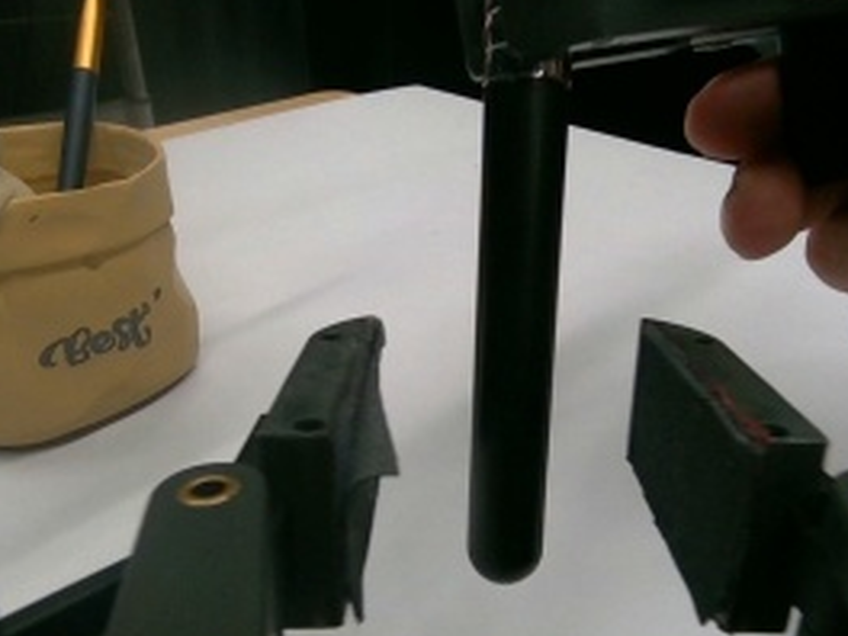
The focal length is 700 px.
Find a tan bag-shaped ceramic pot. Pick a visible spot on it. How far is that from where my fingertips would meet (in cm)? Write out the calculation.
Where the fingertips would meet: pixel (500, 390), depth ≈ 11.4 cm
Tan bag-shaped ceramic pot: pixel (56, 319), depth ≈ 19.4 cm
Forward = object depth - fingertip depth = 19.4 - 11.4 = 8.0 cm
Right of the fingertips ≈ -11.7 cm
Down from the fingertips ≈ -1.4 cm
Total distance = √(forward² + right² + down²) = √(8.0² + (-11.7)² + (-1.4)²) = 14.2 cm
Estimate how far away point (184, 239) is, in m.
0.341
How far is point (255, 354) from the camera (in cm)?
26.0
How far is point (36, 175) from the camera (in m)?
0.232
